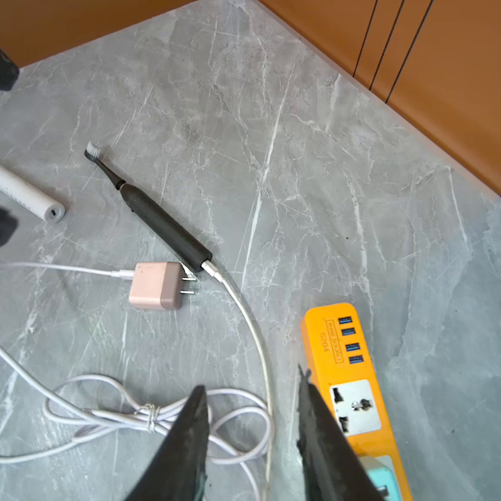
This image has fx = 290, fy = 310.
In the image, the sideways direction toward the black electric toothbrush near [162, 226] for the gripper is left.
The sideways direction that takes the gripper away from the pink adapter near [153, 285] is right.
